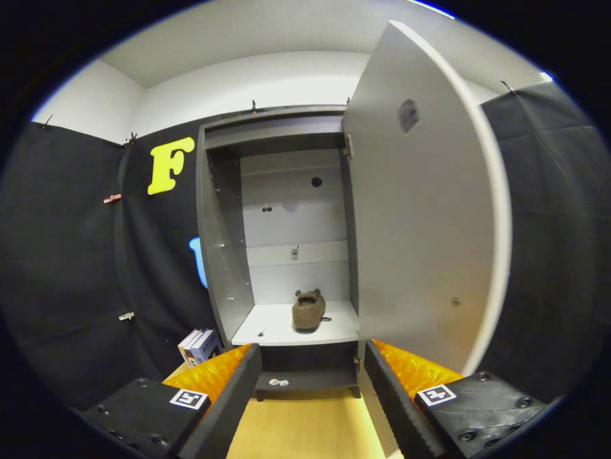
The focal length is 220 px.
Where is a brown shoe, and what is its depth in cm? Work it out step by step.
Location: (308, 309)
Endpoints: (291, 311), (325, 311)
Size in pixels = 325 - 291 = 34 px
Physical size ≈ 9.5 cm
Depth = focal length × physical size / size in pixels = 220 × 9.5 / 34 = 61.5 cm
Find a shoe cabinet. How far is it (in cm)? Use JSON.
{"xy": [224, 257], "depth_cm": 56.7}
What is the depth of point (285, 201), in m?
0.750
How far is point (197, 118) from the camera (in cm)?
83.0
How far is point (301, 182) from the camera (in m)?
0.740
